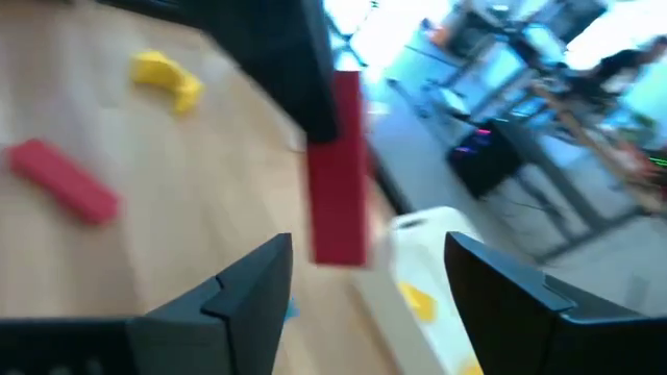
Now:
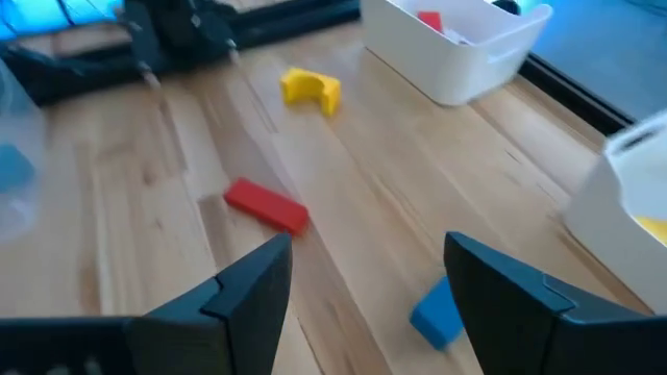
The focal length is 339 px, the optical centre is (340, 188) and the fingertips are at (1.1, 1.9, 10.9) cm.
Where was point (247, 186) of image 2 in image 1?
[46, 152]
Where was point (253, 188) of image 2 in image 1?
[54, 156]
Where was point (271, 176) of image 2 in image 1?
[82, 149]
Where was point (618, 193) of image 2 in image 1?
[393, 260]
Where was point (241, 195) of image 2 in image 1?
[35, 159]
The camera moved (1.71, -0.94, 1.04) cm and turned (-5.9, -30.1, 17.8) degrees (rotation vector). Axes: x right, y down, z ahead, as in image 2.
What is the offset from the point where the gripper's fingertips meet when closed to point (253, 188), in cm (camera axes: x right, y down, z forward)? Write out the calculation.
Same point in image 1: (54, 156)
Lens distortion: small, but there's too little parallax to triangulate reliably
Estimated depth ≈ 30.5 cm
Right of the camera = (x - centre x) × depth / focal length = (253 - 340) × 30.5 / 339 = -7.8 cm
Down from the camera = (y - centre y) × depth / focal length = (188 - 188) × 30.5 / 339 = 0.0 cm
From the fingertips = (right, down, depth) - fingertips = (-7.8, 0.0, 30.5) - (1.1, 1.9, 10.9) = (-8.9, -1.9, 19.6) cm
Between the fingers? no
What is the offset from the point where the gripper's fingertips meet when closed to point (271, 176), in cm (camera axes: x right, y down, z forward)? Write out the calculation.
Same point in image 1: (82, 149)
Lens distortion: small, but there's too little parallax to triangulate reliably
Estimated depth ≈ 33.0 cm
Right of the camera = (x - centre x) × depth / focal length = (271 - 340) × 33.0 / 339 = -6.7 cm
Down from the camera = (y - centre y) × depth / focal length = (176 - 188) × 33.0 / 339 = -1.2 cm
From the fingertips = (right, down, depth) - fingertips = (-6.7, -1.2, 33.0) - (1.1, 1.9, 10.9) = (-7.8, -3.1, 22.1) cm
Between the fingers? no
